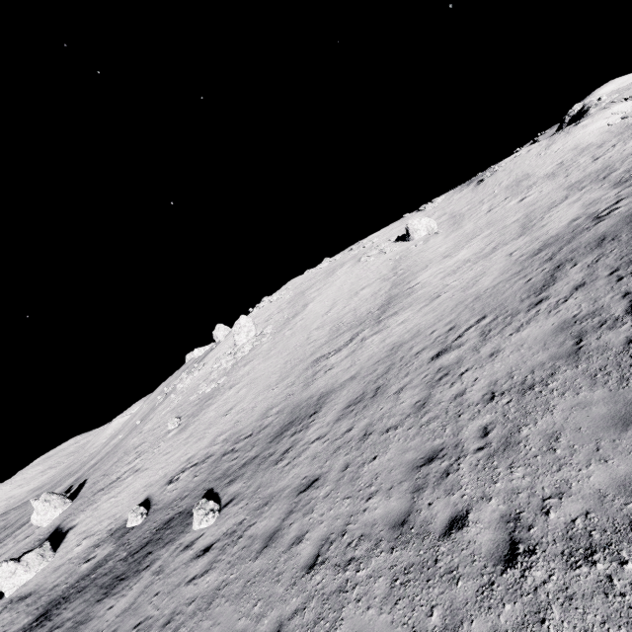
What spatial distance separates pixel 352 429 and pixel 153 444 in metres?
24.2

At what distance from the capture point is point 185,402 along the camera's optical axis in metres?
33.9

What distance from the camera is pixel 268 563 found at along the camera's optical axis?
7.77m

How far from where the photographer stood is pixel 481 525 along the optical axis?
5.41 metres

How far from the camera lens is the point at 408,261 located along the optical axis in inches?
1194

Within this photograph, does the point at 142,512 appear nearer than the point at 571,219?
Yes

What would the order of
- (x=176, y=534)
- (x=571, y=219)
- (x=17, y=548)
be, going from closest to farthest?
(x=176, y=534)
(x=571, y=219)
(x=17, y=548)

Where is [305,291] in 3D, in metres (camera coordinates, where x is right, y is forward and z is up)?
(-1.37, 41.88, 3.21)

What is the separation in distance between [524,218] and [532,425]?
817 inches

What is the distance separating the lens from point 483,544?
16.8 feet

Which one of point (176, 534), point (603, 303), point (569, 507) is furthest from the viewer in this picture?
point (176, 534)

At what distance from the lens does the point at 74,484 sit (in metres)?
40.3

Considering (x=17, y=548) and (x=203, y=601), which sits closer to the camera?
(x=203, y=601)

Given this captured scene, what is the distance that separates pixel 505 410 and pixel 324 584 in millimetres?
5461

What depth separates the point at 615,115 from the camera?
32.9 m

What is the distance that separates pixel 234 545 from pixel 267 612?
3.22 m

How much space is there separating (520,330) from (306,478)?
8471 mm

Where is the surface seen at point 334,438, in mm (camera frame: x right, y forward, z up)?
(660, 11422, -4444)

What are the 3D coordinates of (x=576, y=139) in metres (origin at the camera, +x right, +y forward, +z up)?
(27.38, 33.25, 18.55)

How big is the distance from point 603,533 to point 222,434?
1911 cm

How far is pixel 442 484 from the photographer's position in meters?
6.69

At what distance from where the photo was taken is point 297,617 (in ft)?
19.5

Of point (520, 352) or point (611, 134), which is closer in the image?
point (520, 352)
